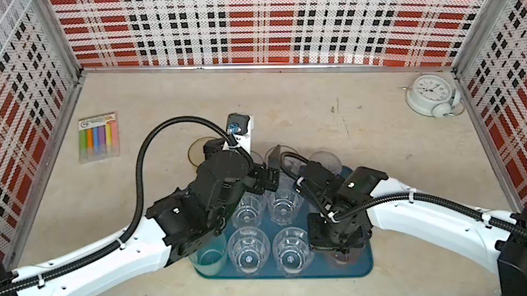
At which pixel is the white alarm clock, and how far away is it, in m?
(430, 94), 1.113 m
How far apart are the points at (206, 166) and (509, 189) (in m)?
0.866
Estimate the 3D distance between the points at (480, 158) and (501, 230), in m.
0.648
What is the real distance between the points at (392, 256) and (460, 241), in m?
0.423
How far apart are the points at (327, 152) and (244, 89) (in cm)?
37.2
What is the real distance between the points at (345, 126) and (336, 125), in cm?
2.5
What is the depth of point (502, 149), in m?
1.075
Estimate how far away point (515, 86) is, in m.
1.018
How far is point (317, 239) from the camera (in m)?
0.738
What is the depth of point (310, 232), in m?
0.744
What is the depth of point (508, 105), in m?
1.050
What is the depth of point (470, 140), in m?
1.067
